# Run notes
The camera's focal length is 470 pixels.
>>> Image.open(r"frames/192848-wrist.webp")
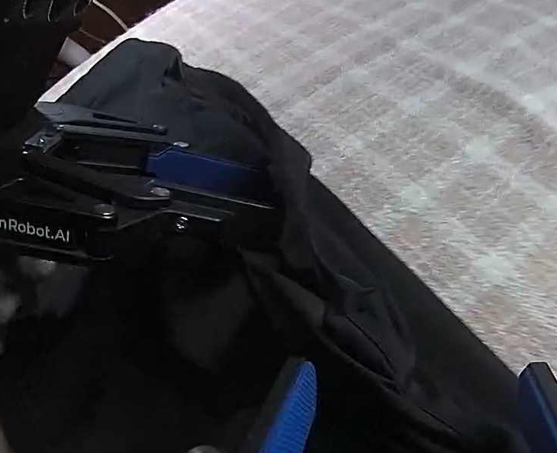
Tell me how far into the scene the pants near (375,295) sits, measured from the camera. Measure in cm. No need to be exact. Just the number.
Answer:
16
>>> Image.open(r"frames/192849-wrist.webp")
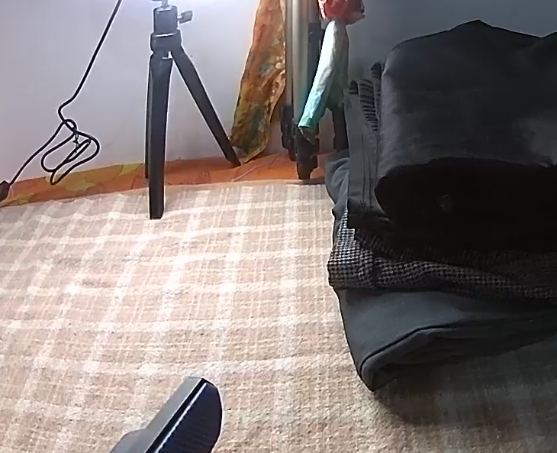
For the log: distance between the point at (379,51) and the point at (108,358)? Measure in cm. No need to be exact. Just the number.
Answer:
41
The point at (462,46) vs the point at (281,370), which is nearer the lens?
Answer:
point at (281,370)
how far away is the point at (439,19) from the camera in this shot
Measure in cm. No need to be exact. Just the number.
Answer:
46
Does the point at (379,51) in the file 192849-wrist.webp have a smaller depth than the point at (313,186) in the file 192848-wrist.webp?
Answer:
No
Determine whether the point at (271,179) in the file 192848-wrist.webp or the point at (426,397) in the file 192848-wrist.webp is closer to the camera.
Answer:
point at (426,397) in the file 192848-wrist.webp
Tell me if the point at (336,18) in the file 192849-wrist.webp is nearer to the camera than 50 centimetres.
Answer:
Yes
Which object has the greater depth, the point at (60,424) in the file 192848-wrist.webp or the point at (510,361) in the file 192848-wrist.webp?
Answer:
point at (60,424) in the file 192848-wrist.webp
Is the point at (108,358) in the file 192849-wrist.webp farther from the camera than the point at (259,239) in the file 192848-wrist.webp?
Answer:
Yes
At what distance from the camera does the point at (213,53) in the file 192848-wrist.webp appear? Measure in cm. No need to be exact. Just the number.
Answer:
34
